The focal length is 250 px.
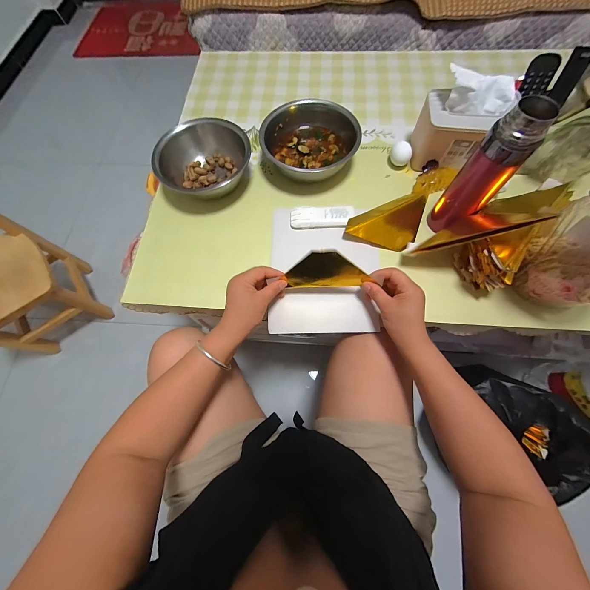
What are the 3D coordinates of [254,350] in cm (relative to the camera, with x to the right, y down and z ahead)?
(-14.4, 19.8, 89.5)

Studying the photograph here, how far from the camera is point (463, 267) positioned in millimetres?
449

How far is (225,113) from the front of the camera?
0.640 m

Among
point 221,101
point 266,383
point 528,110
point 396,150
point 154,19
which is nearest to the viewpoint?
point 528,110

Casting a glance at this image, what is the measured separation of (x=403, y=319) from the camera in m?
0.367

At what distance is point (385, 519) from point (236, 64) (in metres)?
1.039

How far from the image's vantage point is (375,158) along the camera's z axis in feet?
1.866

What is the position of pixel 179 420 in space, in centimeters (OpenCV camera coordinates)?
(-15.6, 16.9, 33.9)

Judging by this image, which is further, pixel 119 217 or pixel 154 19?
pixel 154 19

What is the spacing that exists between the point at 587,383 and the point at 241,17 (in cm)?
168.2

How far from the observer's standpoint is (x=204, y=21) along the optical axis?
1.004m

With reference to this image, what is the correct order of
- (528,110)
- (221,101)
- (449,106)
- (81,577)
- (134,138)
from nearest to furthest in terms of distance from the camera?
(81,577)
(528,110)
(449,106)
(221,101)
(134,138)

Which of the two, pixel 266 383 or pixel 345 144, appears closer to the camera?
pixel 345 144

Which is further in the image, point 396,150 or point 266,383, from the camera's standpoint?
point 266,383

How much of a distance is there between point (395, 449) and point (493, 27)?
57.87 inches

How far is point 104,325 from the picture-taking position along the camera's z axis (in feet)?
3.414

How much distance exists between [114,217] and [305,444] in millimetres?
1474

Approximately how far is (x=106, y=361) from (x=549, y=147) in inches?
61.49

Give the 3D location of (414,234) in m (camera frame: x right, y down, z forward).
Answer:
(0.231, -0.117, 0.487)

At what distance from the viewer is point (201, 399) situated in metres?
0.360

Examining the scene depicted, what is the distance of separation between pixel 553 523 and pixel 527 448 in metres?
0.560

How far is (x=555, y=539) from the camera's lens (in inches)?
9.35

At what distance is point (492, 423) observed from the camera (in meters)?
0.313
